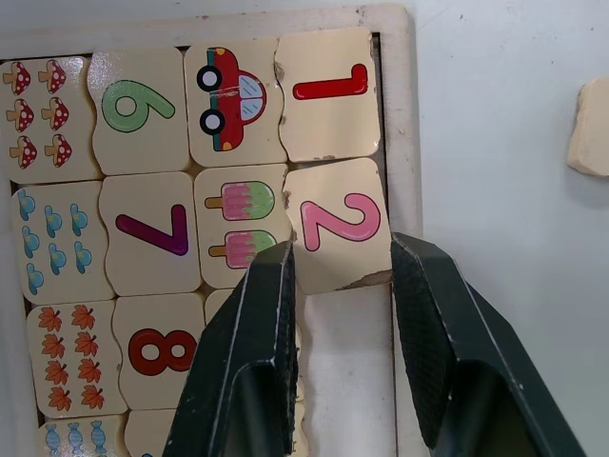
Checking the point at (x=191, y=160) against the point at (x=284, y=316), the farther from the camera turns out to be the point at (x=191, y=160).
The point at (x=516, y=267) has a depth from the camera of 11.4 centimeters.
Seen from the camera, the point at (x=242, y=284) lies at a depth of 7.7 centimeters.
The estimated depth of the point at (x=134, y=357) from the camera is 11.4 centimeters.
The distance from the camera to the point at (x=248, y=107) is 10.8 centimeters.
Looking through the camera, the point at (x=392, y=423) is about 11.8 centimeters away.
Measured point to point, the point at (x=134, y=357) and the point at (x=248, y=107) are 8.3 centimeters apart.
